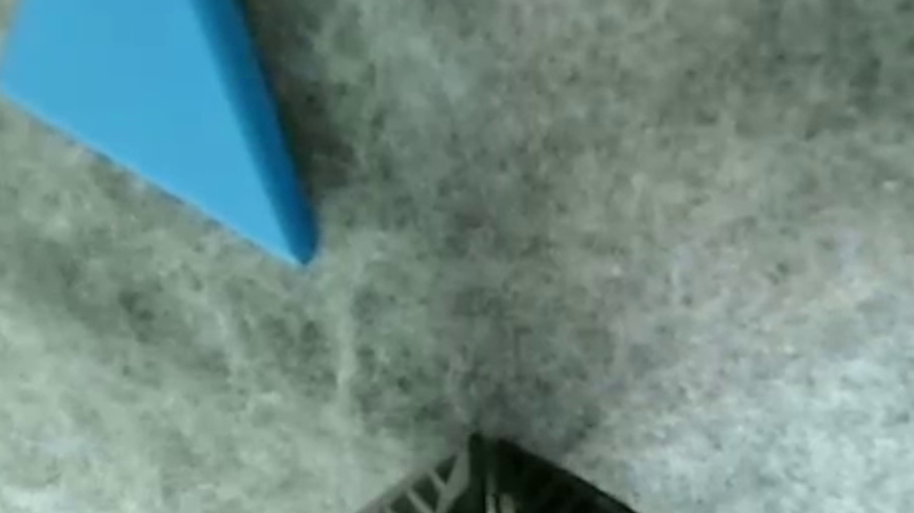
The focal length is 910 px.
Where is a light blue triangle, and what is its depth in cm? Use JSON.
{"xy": [151, 45], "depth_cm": 8.5}
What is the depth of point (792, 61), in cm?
9.2
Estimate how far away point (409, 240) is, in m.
0.105
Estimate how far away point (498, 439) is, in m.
0.115
